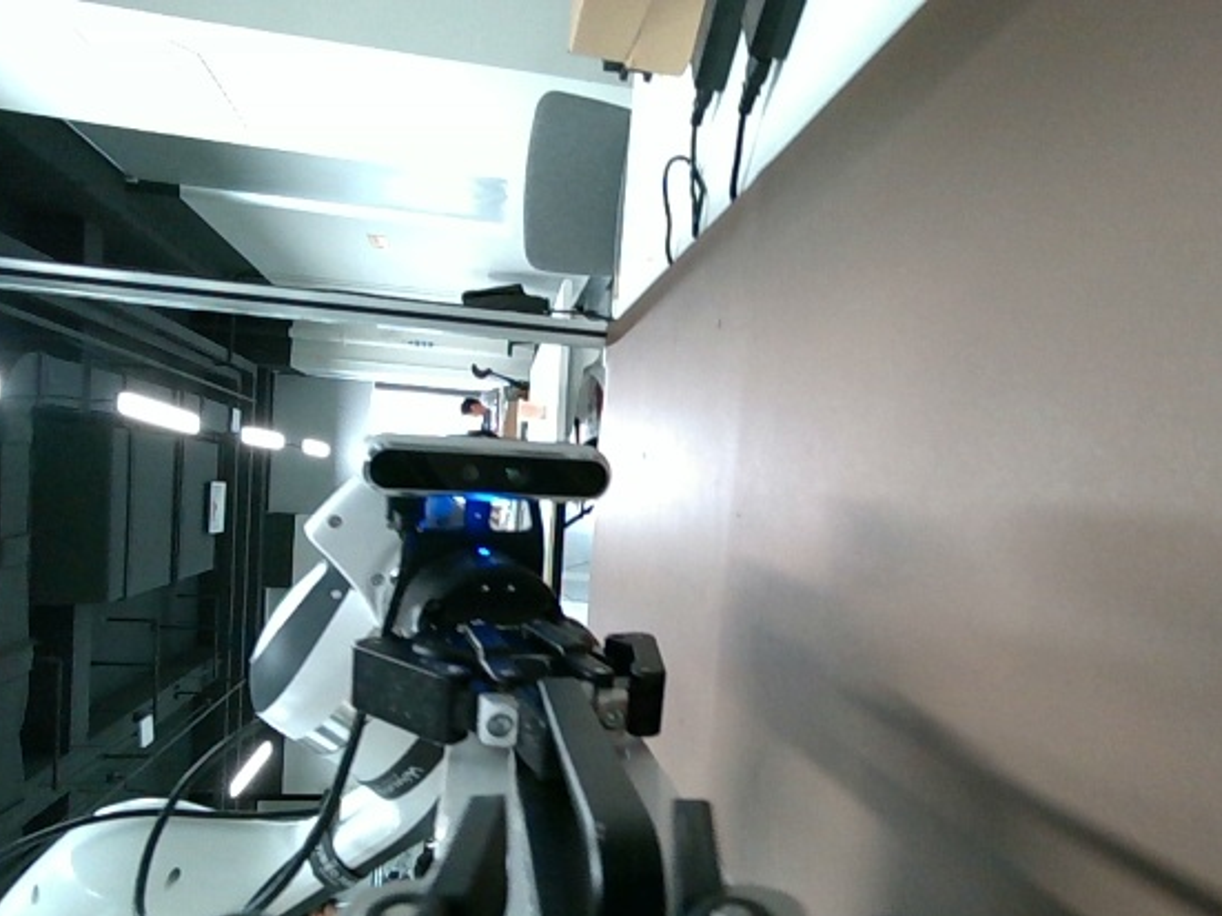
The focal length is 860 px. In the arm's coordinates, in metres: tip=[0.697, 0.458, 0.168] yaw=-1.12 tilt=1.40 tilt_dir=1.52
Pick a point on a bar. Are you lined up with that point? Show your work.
Bar: pixel (599, 777)
Where the gripper would land if lowered straight down: (590, 848)
Gap right in the picture ≈ 0.011 m
Gap up in the picture ≈ 0.011 m
Picture right, in the arm's axes = (cos(yaw), sin(yaw)) = (cos(-1.12), sin(-1.12)) = (0.436, -0.900)
Picture up, in the arm's axes = (-sin(yaw), cos(yaw)) = (0.900, 0.436)
Move = gap right × picture right + gap up × picture up = 0.011 × (0.436, -0.900) + 0.011 × (0.900, 0.436) = (0.015, -0.005) m
Target = tip + move = (0.697, 0.458) + (0.015, -0.005) = (0.712, 0.453) m
Distance to move = √(0.015² + (-0.005)²) = 0.016 m
Lined up (within 0.02 m)? 0.016 < 0.02, so yes
